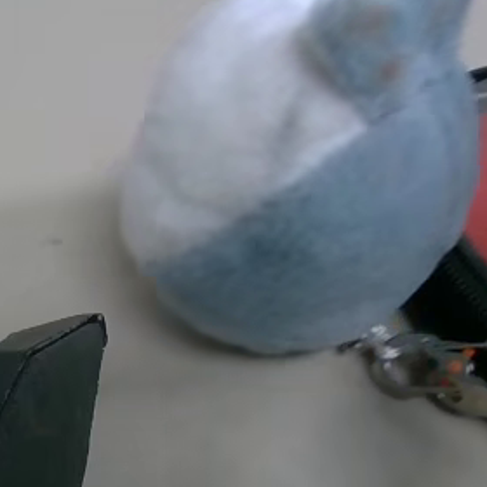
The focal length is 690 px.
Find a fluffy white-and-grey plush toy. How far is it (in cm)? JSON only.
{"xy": [300, 180], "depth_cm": 11.7}
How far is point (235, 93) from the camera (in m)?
0.121
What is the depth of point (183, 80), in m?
0.128
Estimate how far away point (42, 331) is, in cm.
9.5
